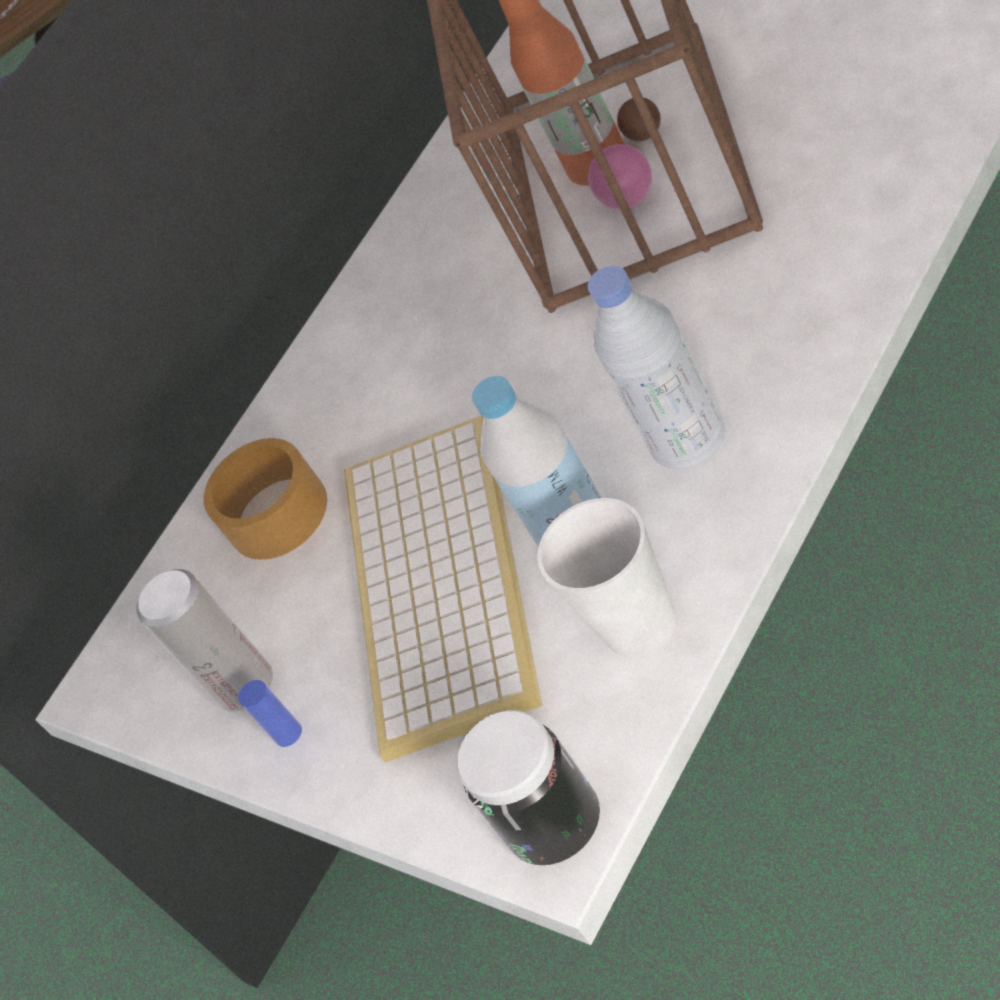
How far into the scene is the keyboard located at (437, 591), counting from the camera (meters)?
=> About 1.62 metres.
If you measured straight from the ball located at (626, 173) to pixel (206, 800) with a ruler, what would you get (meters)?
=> About 0.81 metres.
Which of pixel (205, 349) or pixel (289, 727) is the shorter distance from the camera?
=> Pixel (289, 727).
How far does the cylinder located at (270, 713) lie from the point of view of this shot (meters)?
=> About 1.58 metres.
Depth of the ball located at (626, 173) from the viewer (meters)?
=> About 1.79 metres.
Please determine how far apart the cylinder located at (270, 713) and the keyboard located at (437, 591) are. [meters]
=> About 0.16 metres.
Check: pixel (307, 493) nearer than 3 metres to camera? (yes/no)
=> Yes.
